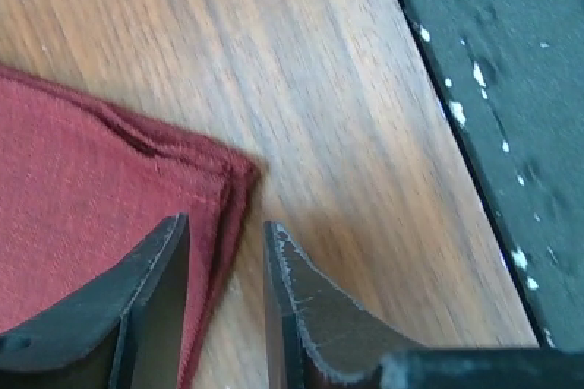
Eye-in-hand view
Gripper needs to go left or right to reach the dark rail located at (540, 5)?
right

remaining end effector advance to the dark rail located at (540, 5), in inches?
roughly 1.7 in

